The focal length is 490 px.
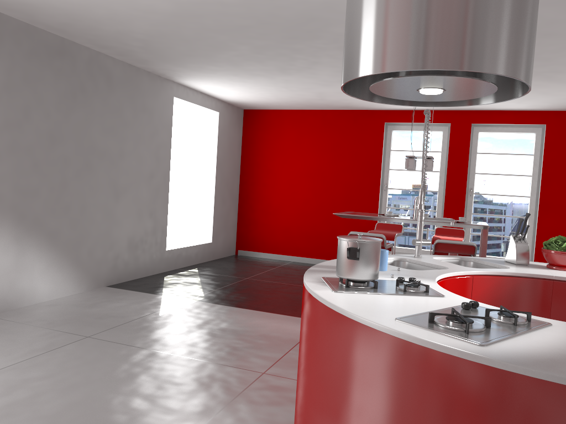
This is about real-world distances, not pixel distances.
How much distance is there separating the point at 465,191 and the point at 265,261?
3362 mm

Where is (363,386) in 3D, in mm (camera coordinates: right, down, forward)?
(253, 549, 1539)

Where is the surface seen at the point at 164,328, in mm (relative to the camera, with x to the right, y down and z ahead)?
(-1010, 1001, 4196)

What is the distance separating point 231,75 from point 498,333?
519 centimetres

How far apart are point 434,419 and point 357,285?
2.42ft

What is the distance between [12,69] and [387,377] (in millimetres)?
4280

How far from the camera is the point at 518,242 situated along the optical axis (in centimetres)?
310

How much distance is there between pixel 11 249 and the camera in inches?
174

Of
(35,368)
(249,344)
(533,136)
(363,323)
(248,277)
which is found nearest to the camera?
(363,323)

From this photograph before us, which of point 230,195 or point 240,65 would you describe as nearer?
point 240,65

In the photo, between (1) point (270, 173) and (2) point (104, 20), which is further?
(1) point (270, 173)

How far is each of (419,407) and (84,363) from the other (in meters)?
2.65

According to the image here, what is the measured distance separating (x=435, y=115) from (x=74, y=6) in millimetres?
5435

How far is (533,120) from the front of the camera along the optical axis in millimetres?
7098

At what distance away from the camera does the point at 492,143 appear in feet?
24.3

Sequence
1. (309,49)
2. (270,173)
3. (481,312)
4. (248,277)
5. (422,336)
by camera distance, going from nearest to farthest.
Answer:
(422,336), (481,312), (309,49), (248,277), (270,173)

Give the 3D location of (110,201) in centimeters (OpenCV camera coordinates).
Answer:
(-197, -12, 562)

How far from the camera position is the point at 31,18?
426cm

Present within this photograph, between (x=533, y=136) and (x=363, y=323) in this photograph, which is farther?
(x=533, y=136)

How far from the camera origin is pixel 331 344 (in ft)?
5.62

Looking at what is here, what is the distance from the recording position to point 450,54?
56.7 inches

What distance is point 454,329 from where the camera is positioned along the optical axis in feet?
4.74

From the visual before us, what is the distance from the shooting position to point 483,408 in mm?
1243
